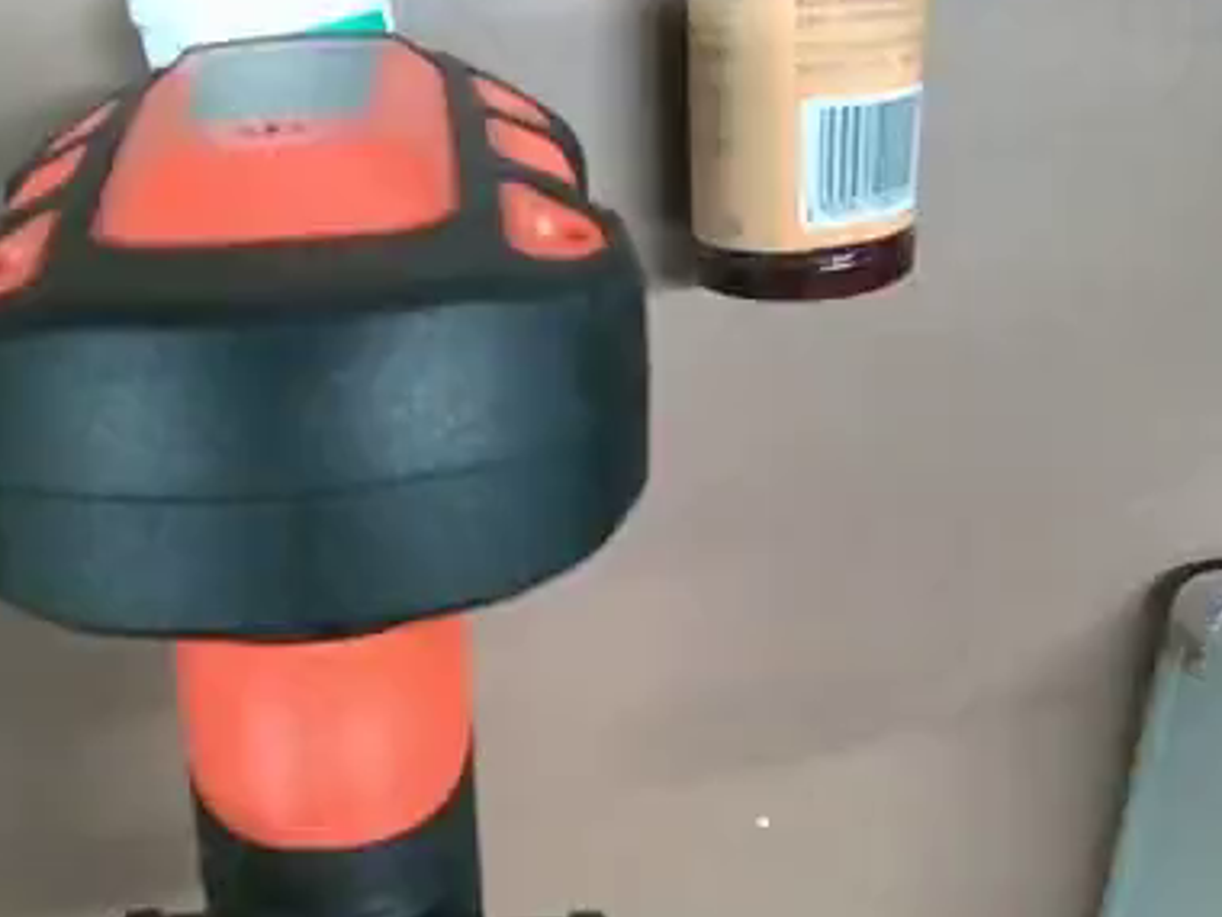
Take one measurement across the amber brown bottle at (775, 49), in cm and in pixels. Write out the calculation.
Physical size ≈ 4.2 cm
Edges: (686, 49), (924, 49)
Apparent size = 924 - 686 = 238 px
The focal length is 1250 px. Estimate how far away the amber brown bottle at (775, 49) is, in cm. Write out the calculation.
Distance = focal length * physical size / apparent size = 1250 * 4.2 / 238 = 22.1 cm
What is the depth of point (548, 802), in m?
0.34
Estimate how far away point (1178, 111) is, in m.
0.27
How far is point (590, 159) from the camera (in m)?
0.26
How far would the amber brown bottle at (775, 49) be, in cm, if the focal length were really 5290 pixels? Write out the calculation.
Distance = focal length * physical size / apparent size = 5290 * 4.2 / 238 = 93.4 cm
